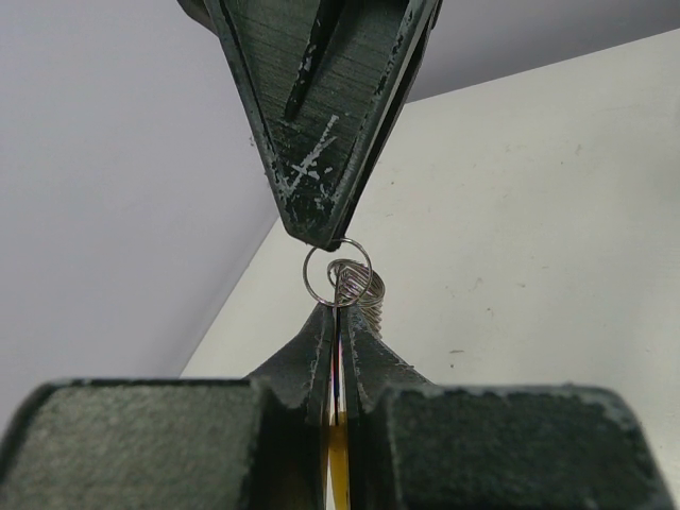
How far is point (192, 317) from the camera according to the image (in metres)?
0.745

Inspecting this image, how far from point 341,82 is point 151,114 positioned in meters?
0.683

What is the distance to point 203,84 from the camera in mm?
746

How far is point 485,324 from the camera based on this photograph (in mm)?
431

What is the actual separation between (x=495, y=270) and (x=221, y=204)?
519 millimetres

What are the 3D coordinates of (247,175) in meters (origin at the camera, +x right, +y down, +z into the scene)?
(-0.183, -0.163, 0.814)

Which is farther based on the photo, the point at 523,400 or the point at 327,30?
the point at 327,30

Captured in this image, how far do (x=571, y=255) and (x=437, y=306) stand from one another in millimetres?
149

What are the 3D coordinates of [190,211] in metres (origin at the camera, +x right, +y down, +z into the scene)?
(-0.265, -0.084, 0.737)

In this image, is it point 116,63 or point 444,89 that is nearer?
point 116,63

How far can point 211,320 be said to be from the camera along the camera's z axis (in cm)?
77.0

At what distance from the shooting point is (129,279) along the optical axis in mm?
667

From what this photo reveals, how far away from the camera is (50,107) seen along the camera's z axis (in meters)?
0.586

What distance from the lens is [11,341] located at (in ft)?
1.849

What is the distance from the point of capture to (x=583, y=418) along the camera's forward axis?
3.3 centimetres

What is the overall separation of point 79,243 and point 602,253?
26.86 inches

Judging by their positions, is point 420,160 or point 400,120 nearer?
point 420,160
